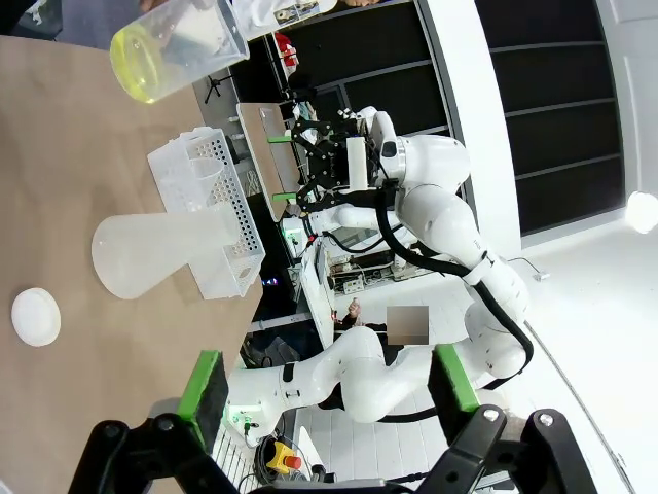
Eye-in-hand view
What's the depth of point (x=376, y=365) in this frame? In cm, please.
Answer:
about 77.8 centimeters
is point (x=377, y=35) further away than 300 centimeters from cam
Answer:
yes
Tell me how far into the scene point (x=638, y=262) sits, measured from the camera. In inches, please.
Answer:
about 135.0 inches
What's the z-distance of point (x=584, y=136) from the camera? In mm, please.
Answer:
about 4047 millimeters
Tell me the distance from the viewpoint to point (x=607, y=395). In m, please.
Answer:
about 2.214 meters
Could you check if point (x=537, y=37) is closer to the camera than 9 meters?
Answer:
yes
